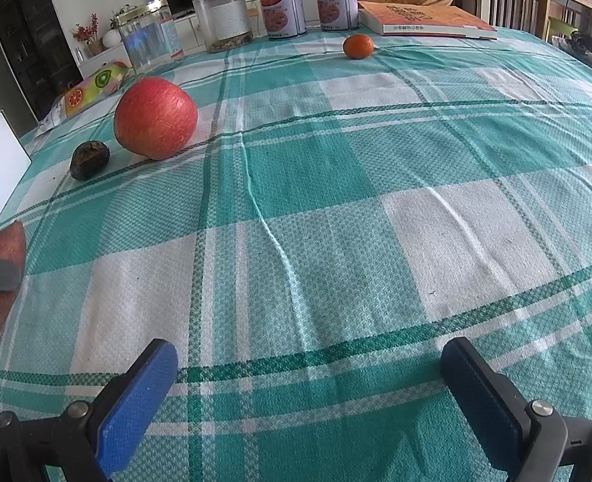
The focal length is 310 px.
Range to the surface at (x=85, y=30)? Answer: About 1887 mm.
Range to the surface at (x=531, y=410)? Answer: About 55 mm.
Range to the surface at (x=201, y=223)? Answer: About 169 mm.
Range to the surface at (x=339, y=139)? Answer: About 202 mm.
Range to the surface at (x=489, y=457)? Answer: About 58 mm.
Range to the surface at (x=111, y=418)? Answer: About 61 mm.
